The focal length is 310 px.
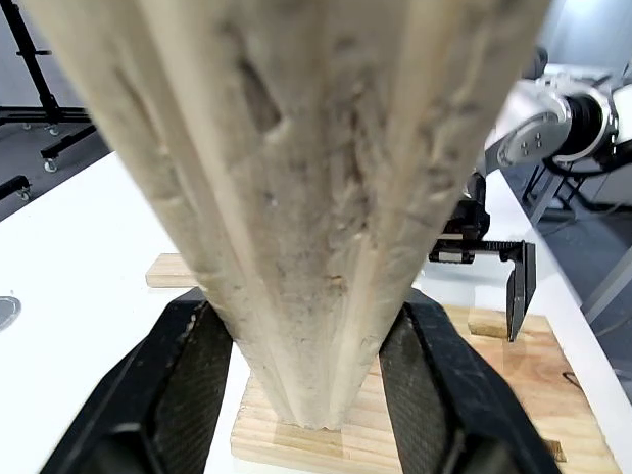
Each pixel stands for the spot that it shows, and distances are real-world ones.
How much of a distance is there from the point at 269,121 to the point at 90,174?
0.535 metres

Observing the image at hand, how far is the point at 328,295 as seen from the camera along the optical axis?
60mm

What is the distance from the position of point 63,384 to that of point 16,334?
7.5 centimetres

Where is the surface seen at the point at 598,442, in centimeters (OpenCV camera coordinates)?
(18.6, 13.5, 19.1)

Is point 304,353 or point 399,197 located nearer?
point 399,197

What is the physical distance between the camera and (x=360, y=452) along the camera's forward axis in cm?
17.6

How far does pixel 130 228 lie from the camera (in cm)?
36.8

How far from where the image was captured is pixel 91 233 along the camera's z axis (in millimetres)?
355

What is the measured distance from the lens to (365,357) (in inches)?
3.15

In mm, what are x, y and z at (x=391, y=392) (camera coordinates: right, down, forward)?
(19, 39, 74)

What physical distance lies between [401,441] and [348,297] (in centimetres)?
3.8

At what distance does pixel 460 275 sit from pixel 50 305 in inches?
15.72

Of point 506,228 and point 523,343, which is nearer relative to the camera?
point 523,343

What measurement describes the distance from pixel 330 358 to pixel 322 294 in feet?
0.089

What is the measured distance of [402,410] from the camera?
0.221 feet

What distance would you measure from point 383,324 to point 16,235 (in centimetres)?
44.8

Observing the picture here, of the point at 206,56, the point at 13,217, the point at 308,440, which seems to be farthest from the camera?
the point at 13,217

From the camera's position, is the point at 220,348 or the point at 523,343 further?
the point at 523,343

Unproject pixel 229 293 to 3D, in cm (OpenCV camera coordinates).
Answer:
(-1.8, 1.2, 6.2)

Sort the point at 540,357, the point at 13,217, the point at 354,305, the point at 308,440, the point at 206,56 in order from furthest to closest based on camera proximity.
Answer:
the point at 13,217, the point at 540,357, the point at 308,440, the point at 354,305, the point at 206,56

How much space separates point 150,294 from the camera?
292 mm

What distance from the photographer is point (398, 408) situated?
0.230 ft

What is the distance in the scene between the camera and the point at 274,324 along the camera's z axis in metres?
0.068
